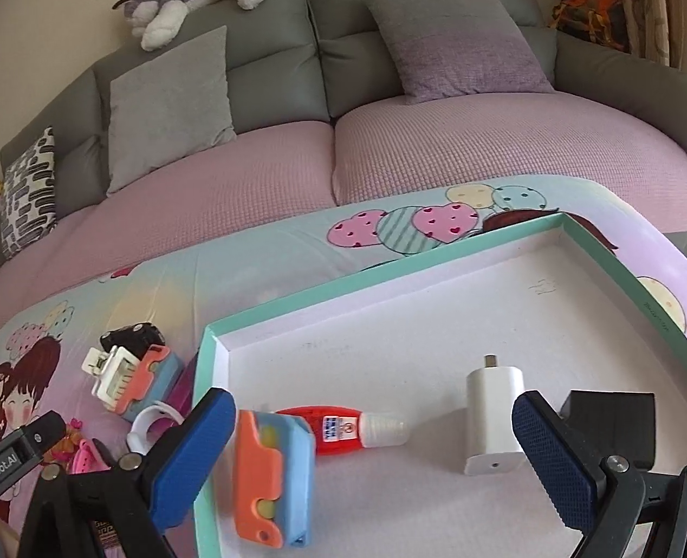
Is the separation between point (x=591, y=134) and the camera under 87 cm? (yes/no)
Yes

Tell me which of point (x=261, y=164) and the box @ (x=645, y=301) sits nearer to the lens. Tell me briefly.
From the camera's viewpoint, the closer of point (x=261, y=164) and the box @ (x=645, y=301) is the box @ (x=645, y=301).

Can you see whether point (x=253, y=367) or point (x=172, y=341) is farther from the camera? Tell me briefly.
For point (x=253, y=367) versus point (x=172, y=341), the deeper object is point (x=172, y=341).

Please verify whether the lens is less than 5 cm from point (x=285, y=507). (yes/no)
No

